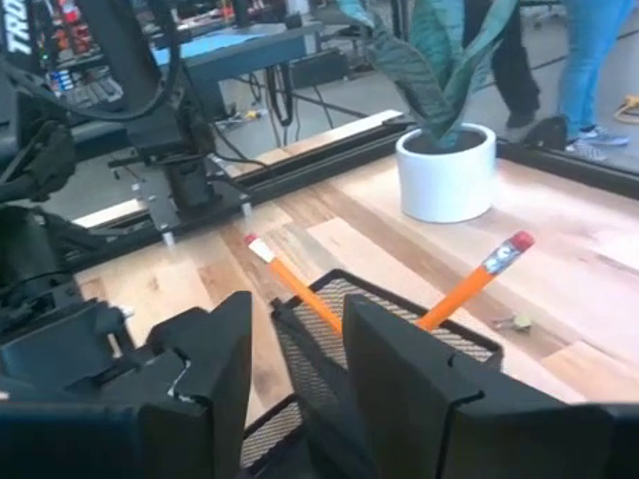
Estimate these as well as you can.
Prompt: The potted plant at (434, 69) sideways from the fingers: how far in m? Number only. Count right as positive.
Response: 0.151

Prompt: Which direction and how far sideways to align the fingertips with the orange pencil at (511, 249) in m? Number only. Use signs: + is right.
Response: 0.086

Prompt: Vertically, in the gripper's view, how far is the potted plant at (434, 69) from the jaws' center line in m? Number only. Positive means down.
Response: -0.051

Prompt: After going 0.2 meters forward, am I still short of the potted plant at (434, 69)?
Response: Yes.

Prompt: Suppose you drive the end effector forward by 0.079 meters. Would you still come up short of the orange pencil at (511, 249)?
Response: No.

